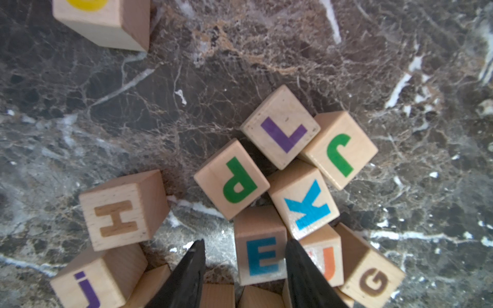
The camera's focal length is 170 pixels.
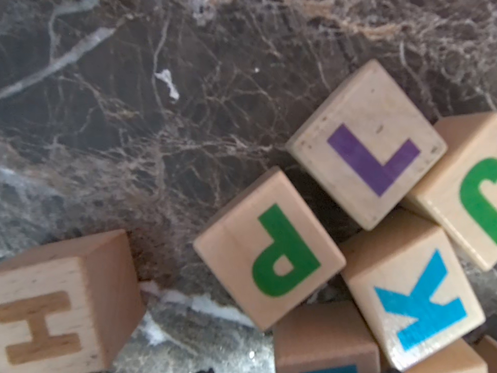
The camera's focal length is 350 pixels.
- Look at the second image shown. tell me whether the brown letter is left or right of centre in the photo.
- Left.
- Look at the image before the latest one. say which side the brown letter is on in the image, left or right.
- Left.
